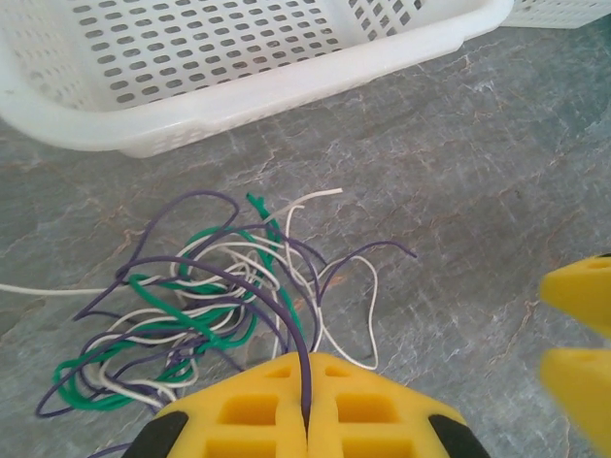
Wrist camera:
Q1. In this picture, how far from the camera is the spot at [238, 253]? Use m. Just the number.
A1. 0.233

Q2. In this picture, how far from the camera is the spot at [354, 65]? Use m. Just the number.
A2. 0.167

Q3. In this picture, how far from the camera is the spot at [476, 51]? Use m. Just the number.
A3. 0.348

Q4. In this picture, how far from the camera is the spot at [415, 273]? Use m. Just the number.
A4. 0.271

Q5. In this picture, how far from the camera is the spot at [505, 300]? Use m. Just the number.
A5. 0.288

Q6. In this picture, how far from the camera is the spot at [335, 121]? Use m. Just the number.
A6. 0.283

